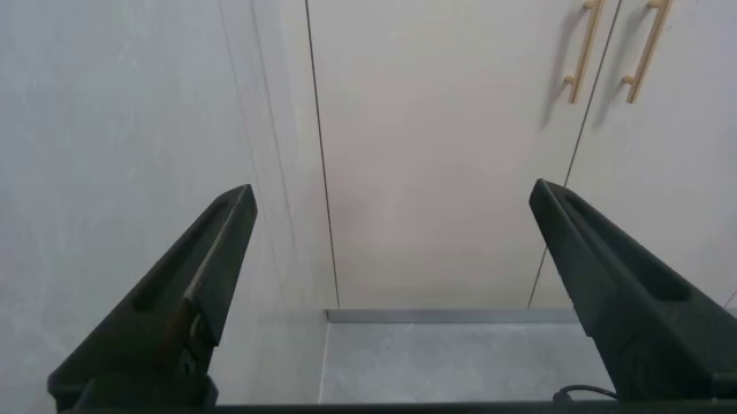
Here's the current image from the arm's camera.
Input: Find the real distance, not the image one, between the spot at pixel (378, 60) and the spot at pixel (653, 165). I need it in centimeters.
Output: roughly 53.9 cm
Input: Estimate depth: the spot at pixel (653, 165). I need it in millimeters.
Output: roughly 679 mm
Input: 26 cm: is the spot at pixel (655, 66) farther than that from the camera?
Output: yes
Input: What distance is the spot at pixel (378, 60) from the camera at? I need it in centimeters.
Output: roughly 57.3 cm
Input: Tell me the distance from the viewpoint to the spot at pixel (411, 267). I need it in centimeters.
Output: roughly 82.3 cm
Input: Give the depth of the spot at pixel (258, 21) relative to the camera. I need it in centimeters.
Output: roughly 45.4 cm
